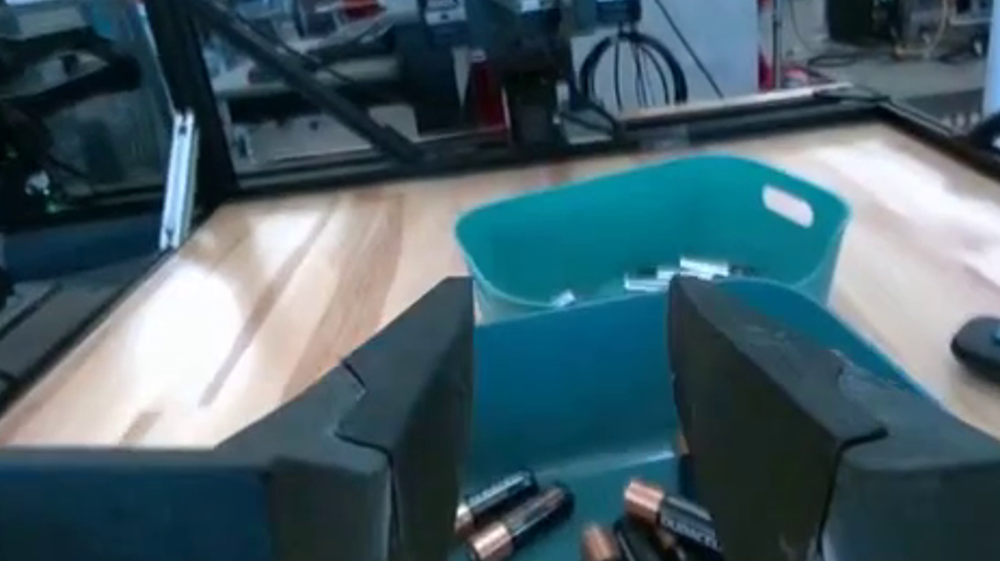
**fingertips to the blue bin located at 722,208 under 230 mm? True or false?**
False

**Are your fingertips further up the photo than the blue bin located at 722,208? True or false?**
False

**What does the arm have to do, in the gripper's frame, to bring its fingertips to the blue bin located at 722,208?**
136 mm to the right / 116 mm down / 335 mm forward

